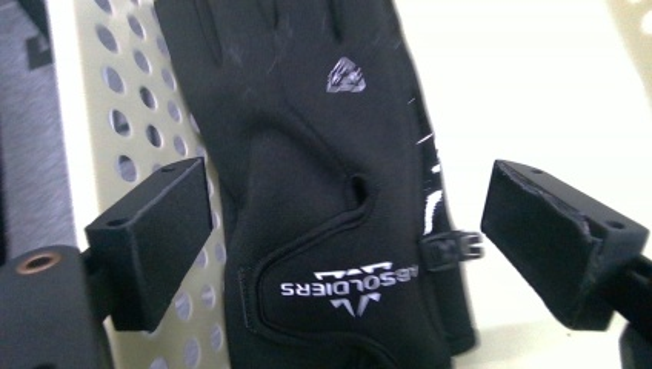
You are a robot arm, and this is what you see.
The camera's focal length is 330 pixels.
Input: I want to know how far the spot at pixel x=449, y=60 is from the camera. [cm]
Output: 15.7 centimeters
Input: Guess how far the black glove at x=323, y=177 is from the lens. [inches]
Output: 4.8 inches
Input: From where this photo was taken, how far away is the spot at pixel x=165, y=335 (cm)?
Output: 9.6 centimeters
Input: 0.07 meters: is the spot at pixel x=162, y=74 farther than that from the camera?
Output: yes
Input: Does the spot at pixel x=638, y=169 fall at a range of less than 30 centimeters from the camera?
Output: yes
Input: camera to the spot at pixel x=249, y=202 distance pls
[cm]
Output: 12.7 centimeters
